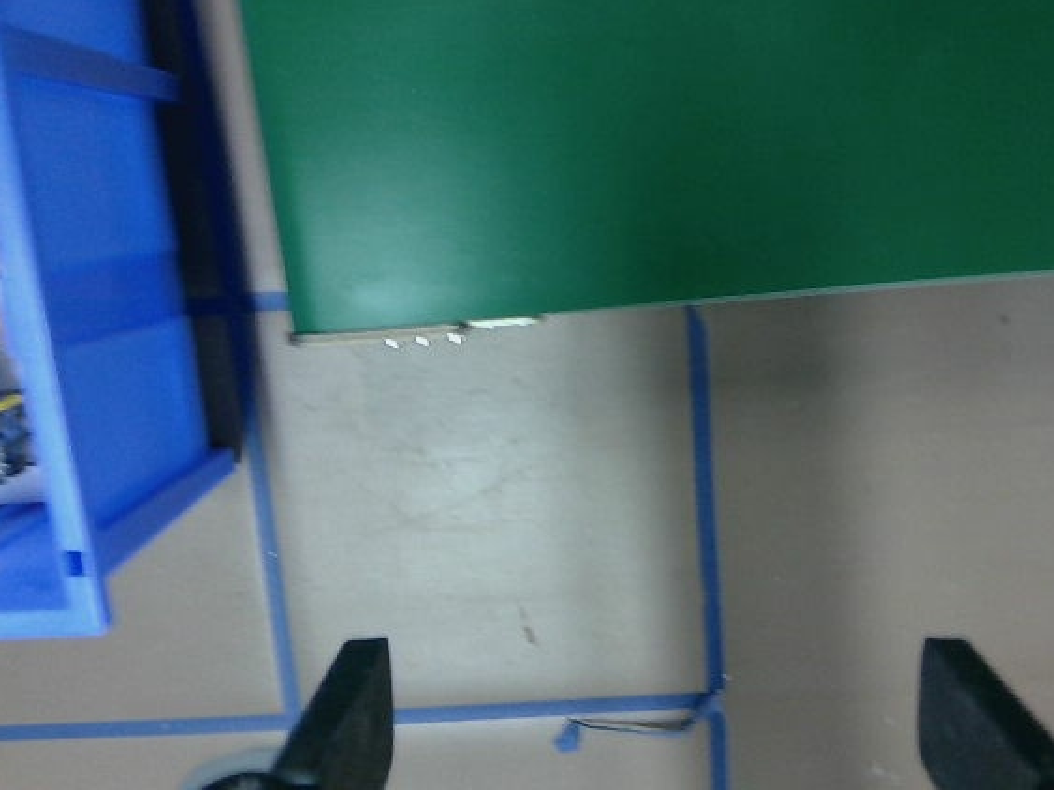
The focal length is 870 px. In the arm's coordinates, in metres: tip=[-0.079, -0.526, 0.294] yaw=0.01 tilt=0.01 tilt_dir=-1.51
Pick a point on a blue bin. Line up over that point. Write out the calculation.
Blue bin: at (94, 326)
Where the gripper would land: (624, 383)
Error right in the image ≈ -0.222 m
Error up in the image ≈ 0.045 m
Image right, in the arm's axes = (cos(yaw), sin(yaw)) = (cos(0.01), sin(0.01)) = (1.000, 0.010)
Image up, in the arm's axes = (-sin(yaw), cos(yaw)) = (-0.010, 1.000)
Move = error right × image right + error up × image up = -0.222 × (1.000, 0.010) + 0.045 × (-0.010, 1.000) = (-0.222, 0.043) m
New position = tip + move = (-0.079, -0.526) + (-0.222, 0.043) = (-0.301, -0.483) m
Length of the move = √((-0.222)² + 0.043²) = 0.226 m
Lined up before the move (within 0.02 m)? 0.226 ≥ 0.02, so no
